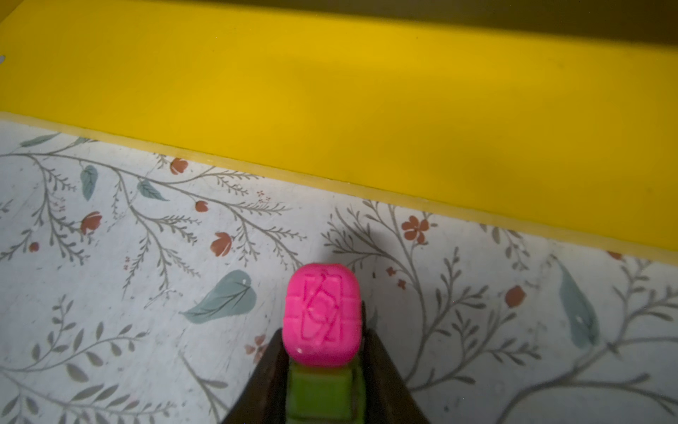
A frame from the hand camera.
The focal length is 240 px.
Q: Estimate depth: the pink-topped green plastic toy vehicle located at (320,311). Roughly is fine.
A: 74 mm.
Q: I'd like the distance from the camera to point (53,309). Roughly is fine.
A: 115 mm.
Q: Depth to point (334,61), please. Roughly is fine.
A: 143 mm.
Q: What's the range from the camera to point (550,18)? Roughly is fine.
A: 138 mm.
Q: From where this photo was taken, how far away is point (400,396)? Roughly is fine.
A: 64 mm.
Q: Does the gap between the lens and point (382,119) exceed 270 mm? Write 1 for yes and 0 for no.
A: 0
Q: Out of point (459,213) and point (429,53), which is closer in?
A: Point (459,213).
